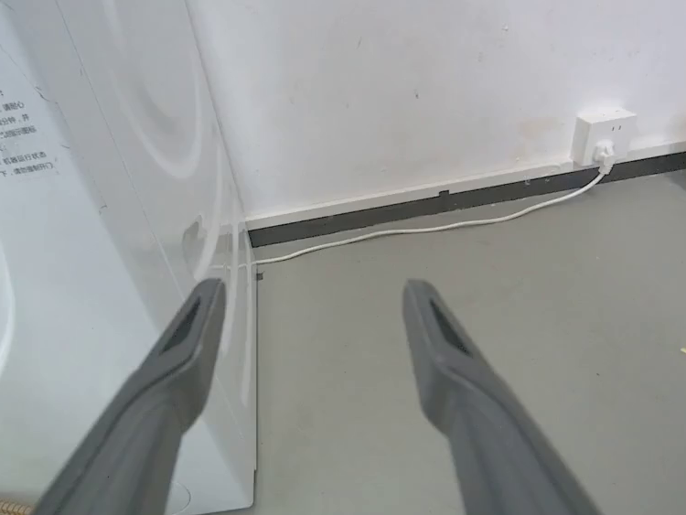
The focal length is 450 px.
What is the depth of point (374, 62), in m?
0.73
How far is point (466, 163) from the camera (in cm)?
83.7
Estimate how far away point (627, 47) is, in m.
0.74
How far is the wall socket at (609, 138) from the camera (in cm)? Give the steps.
True size ≈ 10.8 cm
Edge pixels: (573, 138), (632, 138)
Apparent size = 632 − 573 = 59 px
Distance from the camera = focal length × true size / apparent size = 450 × 10.8 / 59 = 82.4 cm
